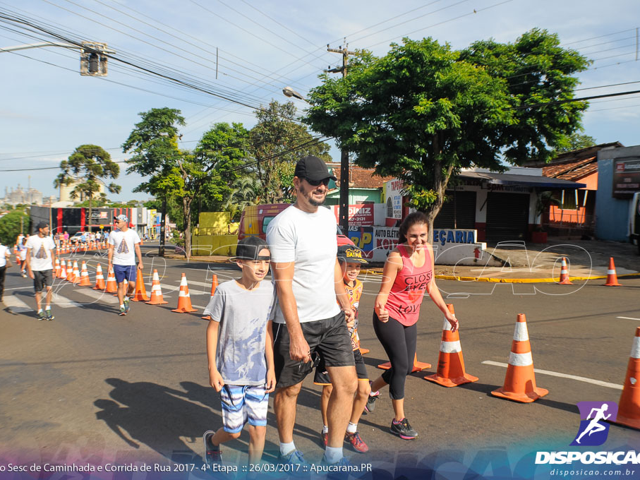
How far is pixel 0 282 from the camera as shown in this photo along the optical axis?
12929mm

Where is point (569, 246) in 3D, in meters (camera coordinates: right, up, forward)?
(12.04, -0.29, 23.82)

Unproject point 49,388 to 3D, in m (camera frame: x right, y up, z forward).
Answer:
(-2.95, -1.61, 5.23)

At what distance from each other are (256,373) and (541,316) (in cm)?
758

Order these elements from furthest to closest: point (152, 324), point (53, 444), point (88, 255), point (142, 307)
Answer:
point (88, 255) > point (142, 307) > point (152, 324) > point (53, 444)

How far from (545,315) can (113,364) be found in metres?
7.60

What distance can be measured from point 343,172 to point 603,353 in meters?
15.7

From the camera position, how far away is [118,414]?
444 centimetres

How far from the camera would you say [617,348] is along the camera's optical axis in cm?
668

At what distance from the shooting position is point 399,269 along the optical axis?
4.10 metres

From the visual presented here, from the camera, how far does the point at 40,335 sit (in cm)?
808

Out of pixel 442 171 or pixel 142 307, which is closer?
pixel 142 307

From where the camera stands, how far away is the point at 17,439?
3.91 metres

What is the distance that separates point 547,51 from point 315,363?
17.8 meters

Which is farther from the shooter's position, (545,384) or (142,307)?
(142,307)

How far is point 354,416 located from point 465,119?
51.7 ft

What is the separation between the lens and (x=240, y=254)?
3.17m

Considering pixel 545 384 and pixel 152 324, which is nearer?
pixel 545 384

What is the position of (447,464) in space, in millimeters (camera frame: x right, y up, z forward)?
(886, -1569, 3420)

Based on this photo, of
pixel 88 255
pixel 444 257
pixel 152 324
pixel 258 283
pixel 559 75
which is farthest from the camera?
pixel 88 255

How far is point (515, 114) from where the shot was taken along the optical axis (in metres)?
17.3

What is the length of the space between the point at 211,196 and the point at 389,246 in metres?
18.7

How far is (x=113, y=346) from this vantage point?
283 inches
